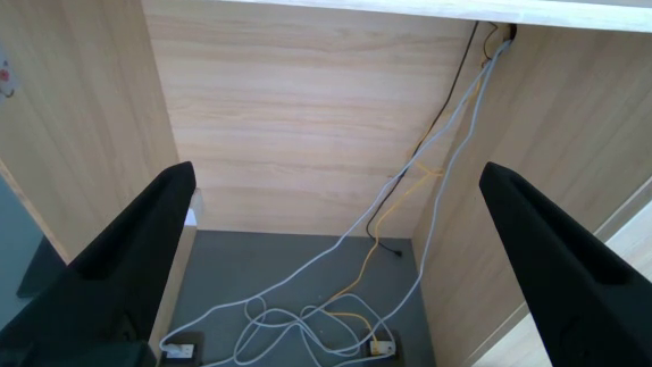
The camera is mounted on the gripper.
1. Let me know the depth of pixel (377, 352).
1) 4.821 m
2) 1.052 m
3) 2.252 m
2)
2. Estimate the distance from the camera to pixel (251, 126).
1) 1.457 m
2) 0.975 m
2)
3. Camera-to-pixel (115, 108) range?
1) 0.686 m
2) 0.369 m
1)
4. What's the 3D distance pixel (462, 225) to pixel (251, 126)?
1) 0.397 m
2) 0.812 m
3) 0.568 m
3)
5. Guess how far pixel (410, 78) is from the lens.
1) 1.344 m
2) 0.893 m
2)
6. What depth does the camera see pixel (294, 146) at?
1) 1.020 m
2) 0.280 m
3) 0.663 m
4) 0.431 m
1)
7. How far does pixel (462, 225) lie from the point of view of this shot?
1) 2.051 m
2) 1.393 m
3) 0.946 m
4) 0.642 m
3)
